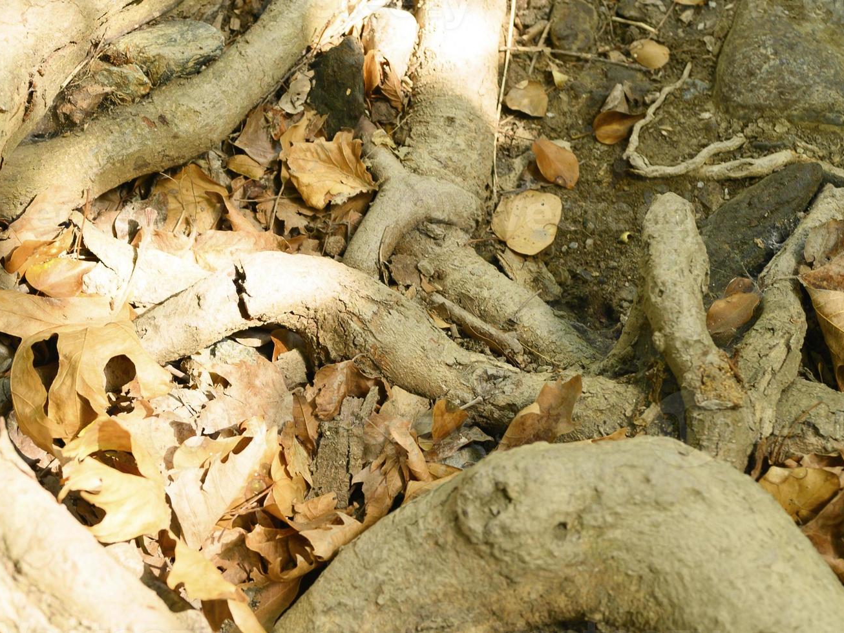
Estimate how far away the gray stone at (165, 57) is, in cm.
325.4
